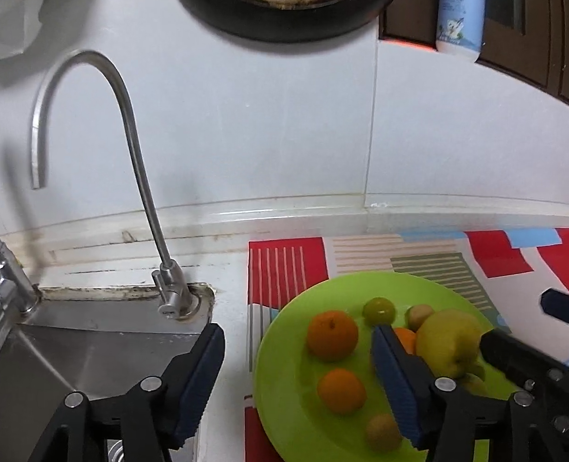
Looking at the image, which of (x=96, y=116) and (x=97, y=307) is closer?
(x=96, y=116)

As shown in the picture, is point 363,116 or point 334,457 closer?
point 334,457

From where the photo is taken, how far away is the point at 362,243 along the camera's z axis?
33.8 centimetres

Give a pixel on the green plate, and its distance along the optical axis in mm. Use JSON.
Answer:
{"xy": [283, 423], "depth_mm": 160}

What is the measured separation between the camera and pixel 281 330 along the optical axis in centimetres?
22.8

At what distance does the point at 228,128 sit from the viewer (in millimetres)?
291

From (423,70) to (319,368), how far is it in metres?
0.323

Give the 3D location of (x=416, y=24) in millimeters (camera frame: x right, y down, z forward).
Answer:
(170, -283, 276)

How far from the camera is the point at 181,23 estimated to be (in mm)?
220

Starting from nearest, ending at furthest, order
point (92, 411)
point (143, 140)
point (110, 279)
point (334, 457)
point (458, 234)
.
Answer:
1. point (92, 411)
2. point (334, 457)
3. point (143, 140)
4. point (110, 279)
5. point (458, 234)

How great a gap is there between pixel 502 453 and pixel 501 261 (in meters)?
0.362

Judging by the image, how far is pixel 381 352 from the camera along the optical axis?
9.9cm

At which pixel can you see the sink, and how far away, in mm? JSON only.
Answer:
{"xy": [84, 349], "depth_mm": 249}

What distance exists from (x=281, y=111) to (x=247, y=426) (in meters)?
0.288

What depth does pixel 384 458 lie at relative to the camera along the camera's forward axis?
0.453ft

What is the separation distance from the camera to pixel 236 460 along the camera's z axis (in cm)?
14.6

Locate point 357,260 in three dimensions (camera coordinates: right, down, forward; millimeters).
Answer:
(85, 33, 320)

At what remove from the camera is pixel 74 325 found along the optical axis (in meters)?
0.271

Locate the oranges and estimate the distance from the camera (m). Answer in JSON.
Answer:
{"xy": [331, 331], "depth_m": 0.207}

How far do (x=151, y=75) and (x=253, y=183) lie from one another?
0.174 metres
